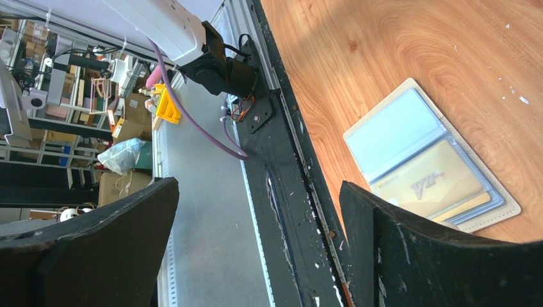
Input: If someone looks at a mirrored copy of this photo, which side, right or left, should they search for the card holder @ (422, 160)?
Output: Left.
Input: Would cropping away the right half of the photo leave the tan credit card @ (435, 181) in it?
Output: No.
